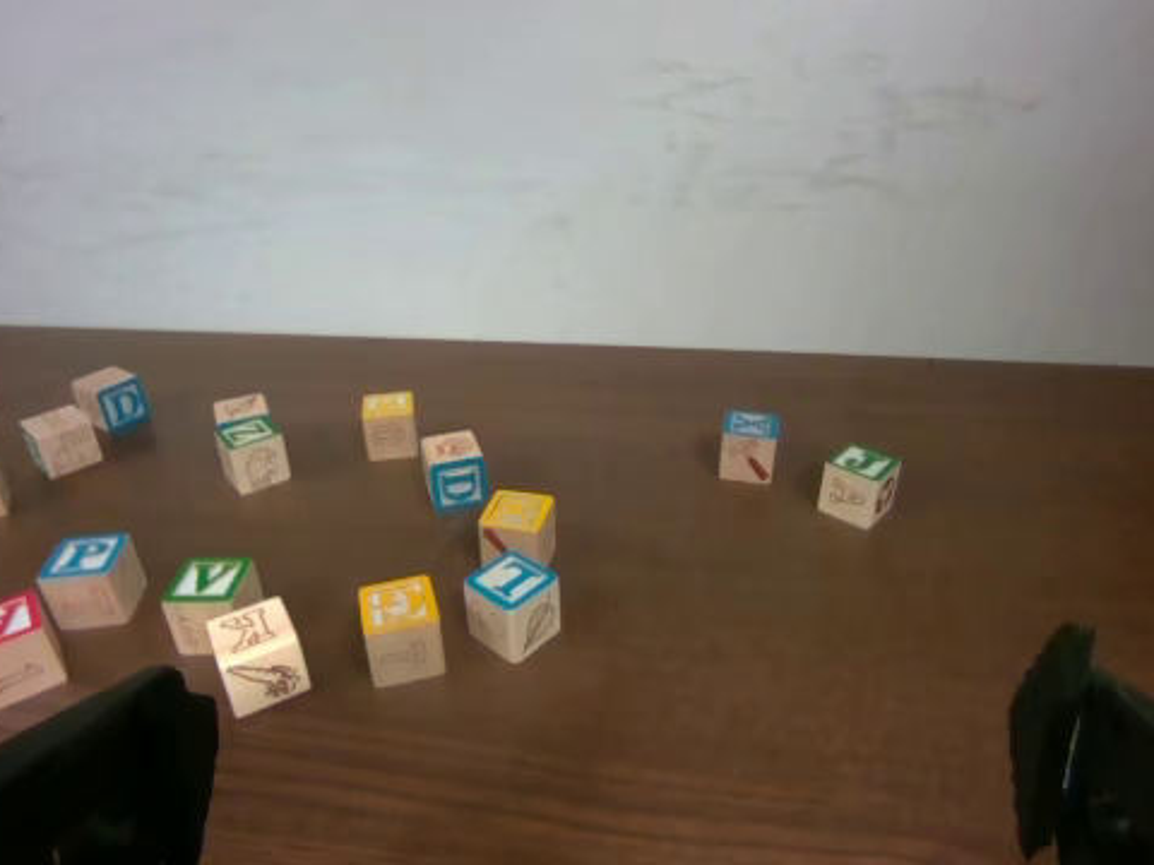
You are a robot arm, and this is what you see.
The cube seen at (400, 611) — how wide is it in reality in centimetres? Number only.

3

